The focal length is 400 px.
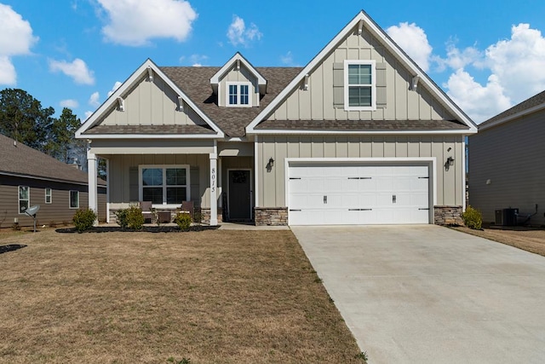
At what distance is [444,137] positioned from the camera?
13.9 metres

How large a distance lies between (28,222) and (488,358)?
2167 cm

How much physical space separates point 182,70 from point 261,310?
55.6ft

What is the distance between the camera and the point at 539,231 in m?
14.8

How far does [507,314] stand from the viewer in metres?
5.50

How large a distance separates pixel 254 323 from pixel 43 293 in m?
3.60

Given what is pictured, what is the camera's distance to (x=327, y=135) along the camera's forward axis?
13.7 metres

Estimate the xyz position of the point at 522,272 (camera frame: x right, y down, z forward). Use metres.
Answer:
(4.84, 1.75, 7.70)

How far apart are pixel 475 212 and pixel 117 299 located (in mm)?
11478

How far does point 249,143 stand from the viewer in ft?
49.4

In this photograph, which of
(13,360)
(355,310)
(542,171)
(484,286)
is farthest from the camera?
(542,171)

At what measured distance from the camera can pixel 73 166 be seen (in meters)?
29.1

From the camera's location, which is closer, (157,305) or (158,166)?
(157,305)

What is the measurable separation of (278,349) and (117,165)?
43.5ft

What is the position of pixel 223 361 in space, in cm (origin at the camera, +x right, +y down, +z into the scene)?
(-49, 181, 400)

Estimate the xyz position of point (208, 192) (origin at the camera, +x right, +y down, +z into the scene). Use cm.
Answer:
(-256, 41, 1581)

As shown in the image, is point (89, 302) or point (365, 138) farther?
point (365, 138)

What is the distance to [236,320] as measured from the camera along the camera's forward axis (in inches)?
201

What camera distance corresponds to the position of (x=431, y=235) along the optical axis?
1159cm

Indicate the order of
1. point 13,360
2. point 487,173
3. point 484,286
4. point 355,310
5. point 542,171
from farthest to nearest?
1. point 487,173
2. point 542,171
3. point 484,286
4. point 355,310
5. point 13,360

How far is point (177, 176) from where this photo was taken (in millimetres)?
15836

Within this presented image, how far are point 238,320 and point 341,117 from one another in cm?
1029

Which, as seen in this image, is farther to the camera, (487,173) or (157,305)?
(487,173)
